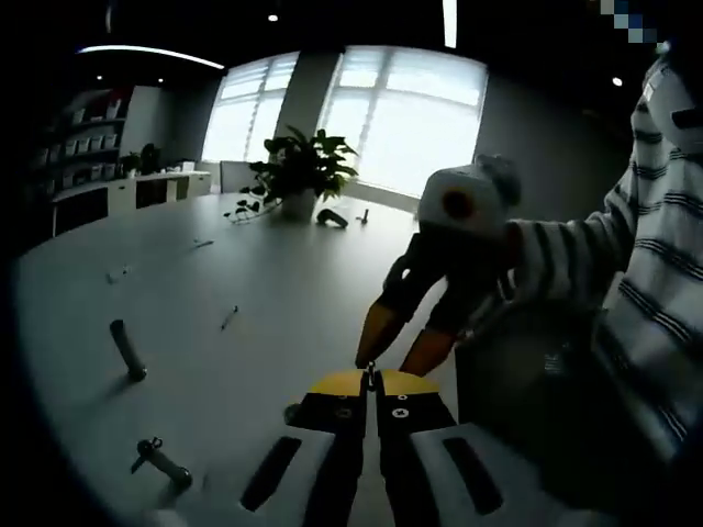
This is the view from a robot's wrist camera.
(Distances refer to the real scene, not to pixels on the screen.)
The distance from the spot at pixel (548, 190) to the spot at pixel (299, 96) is 3.12 m.
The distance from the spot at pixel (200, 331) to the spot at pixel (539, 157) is 2.83 m.
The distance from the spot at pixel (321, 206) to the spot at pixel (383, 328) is 1.16 m.
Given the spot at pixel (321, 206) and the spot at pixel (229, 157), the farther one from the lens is the spot at pixel (229, 157).
